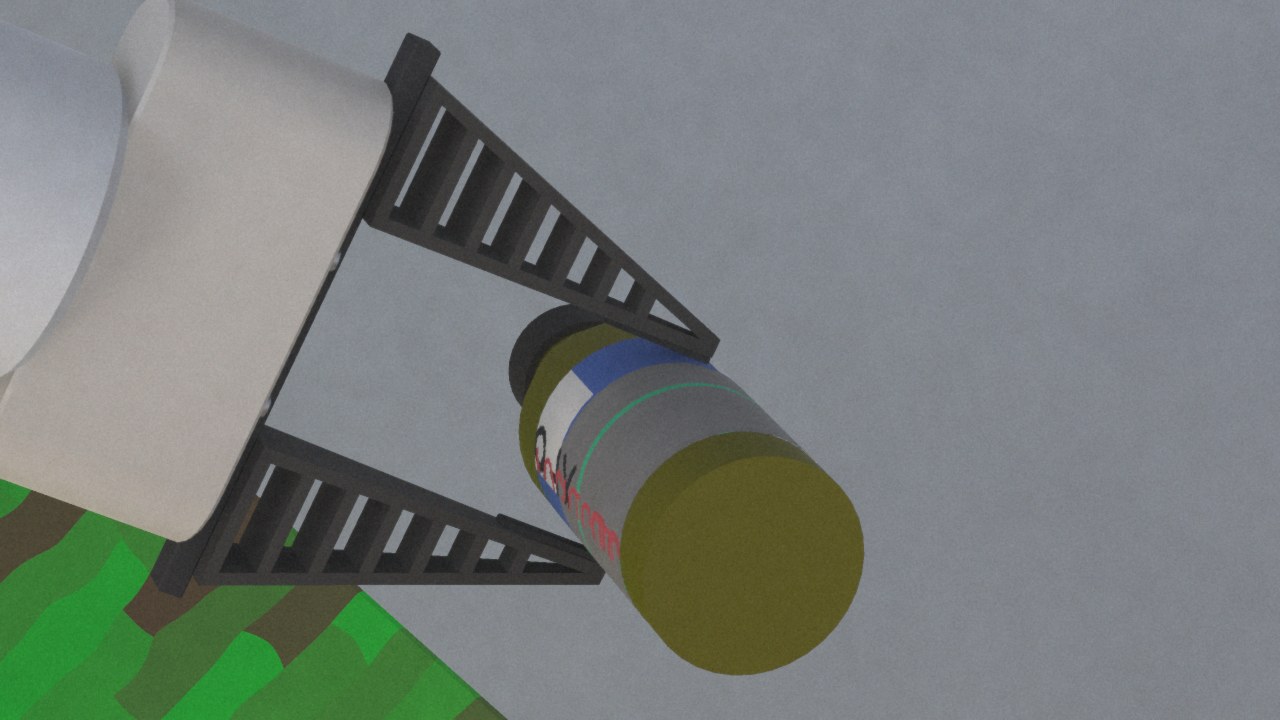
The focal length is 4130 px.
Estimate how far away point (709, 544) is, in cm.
83.7
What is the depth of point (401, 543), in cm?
89.3
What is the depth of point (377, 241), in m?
2.10
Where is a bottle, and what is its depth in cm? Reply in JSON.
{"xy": [685, 494], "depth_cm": 83.2}
